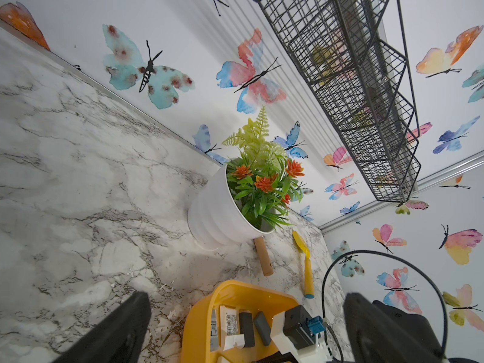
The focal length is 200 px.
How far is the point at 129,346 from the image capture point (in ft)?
0.27

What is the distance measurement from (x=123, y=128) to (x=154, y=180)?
0.10 metres

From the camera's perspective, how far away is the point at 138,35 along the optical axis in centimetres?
33.8

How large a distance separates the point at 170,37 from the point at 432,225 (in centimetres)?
99.7

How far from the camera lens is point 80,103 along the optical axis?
1.019 ft

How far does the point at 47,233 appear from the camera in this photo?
0.21 meters

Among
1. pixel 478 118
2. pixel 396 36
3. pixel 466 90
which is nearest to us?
pixel 396 36

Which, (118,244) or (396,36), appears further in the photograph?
(396,36)

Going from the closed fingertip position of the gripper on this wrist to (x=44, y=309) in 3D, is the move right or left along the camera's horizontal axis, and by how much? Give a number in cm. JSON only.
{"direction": "left", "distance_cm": 17.9}

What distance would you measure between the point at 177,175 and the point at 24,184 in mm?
208

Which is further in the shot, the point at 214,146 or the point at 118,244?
the point at 214,146

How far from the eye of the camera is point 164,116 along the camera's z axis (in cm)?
44.8

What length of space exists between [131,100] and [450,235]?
1.05 m

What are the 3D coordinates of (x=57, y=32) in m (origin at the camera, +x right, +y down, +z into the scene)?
(-0.283, -0.215, 0.322)

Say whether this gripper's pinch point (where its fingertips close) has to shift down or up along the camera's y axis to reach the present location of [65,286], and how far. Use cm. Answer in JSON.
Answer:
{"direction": "down", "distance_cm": 4.4}

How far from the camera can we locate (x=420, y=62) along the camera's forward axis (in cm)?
43.8

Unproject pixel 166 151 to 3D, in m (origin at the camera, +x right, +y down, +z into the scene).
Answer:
(-0.146, -0.054, 0.403)

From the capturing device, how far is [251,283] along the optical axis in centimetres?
40.6

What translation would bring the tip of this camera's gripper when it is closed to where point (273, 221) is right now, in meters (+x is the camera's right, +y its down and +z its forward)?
(0.045, 0.002, 0.202)

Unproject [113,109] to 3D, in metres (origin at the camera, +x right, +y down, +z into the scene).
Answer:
(-0.219, -0.114, 0.352)

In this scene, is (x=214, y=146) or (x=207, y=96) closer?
(x=207, y=96)

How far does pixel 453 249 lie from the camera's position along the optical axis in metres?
0.68

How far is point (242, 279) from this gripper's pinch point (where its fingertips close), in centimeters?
32.3

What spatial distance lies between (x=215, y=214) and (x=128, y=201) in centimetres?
12.5

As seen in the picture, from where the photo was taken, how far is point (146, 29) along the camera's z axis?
33.5 cm

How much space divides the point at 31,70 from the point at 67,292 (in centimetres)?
27.7

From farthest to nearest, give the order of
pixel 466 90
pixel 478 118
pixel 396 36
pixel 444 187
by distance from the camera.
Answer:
pixel 444 187
pixel 478 118
pixel 466 90
pixel 396 36
